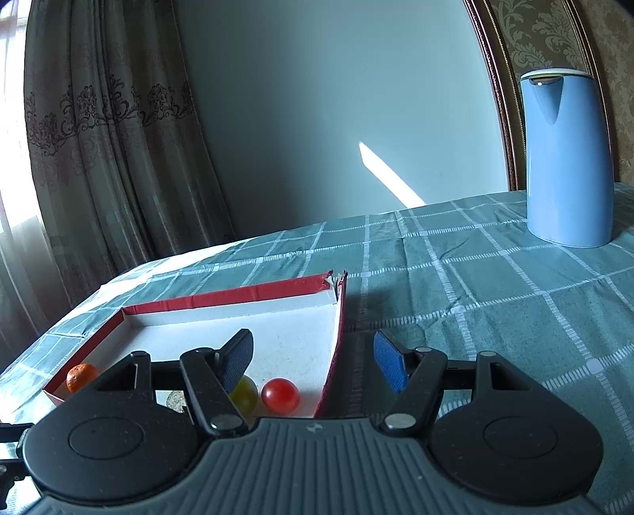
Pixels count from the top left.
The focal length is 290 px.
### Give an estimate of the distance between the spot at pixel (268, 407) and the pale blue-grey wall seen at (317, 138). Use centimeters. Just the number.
104.7

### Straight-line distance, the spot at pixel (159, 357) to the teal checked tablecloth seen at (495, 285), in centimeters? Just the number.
36.3

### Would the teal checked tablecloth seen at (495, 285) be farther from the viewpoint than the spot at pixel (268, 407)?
yes

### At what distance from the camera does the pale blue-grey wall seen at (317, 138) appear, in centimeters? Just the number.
105.9

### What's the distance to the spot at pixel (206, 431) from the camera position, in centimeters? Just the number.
5.4

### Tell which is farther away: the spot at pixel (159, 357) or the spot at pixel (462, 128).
spot at pixel (462, 128)

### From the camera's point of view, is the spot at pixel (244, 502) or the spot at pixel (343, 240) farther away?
spot at pixel (343, 240)

